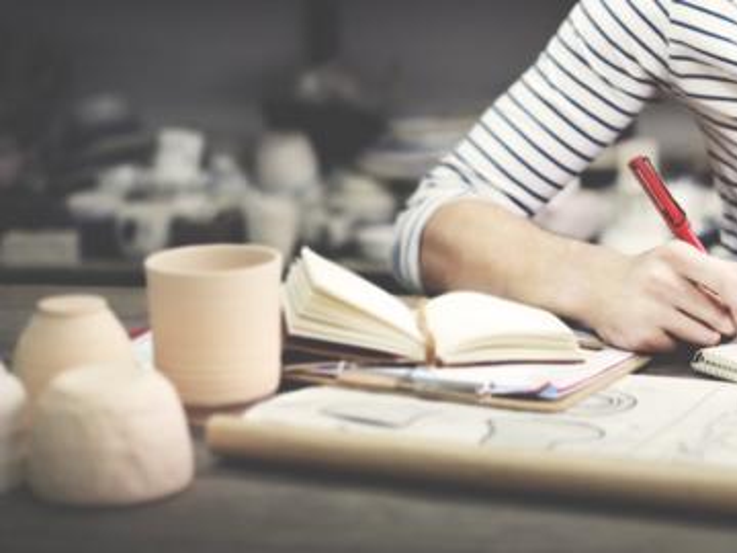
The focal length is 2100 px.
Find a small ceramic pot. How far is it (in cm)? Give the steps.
Pixel: (109, 439)
Endpoints: (29, 445), (189, 433)
Apparent size = sqrt((189 - 29)**2 + (445 - 433)**2) = 160 px
True size ~ 8.4 cm
Depth = focal length * true size / apparent size = 2100 * 8.4 / 160 = 110.2 cm
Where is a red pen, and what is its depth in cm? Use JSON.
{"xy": [670, 209], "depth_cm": 142.7}
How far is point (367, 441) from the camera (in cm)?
114.1
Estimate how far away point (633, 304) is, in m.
1.394
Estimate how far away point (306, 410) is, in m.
1.211
